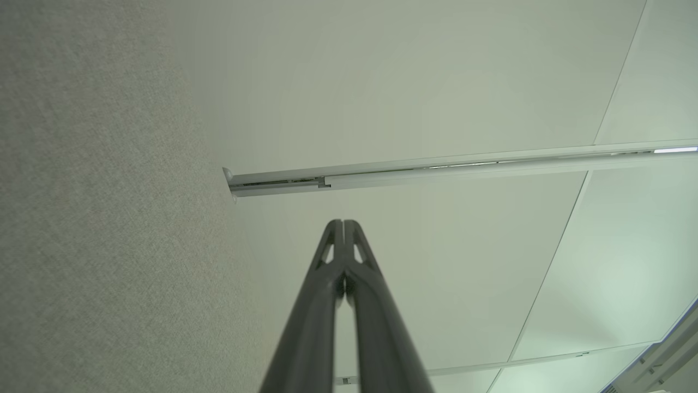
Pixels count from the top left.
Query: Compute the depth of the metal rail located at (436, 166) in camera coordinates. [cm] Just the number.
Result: 75.6
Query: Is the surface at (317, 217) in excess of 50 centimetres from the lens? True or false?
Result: True
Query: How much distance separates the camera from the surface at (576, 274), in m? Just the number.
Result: 1.016
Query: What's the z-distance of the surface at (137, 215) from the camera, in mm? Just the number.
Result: 199
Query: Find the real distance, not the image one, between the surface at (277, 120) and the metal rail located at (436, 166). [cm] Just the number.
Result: 44.4
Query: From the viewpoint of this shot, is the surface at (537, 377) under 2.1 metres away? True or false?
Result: True
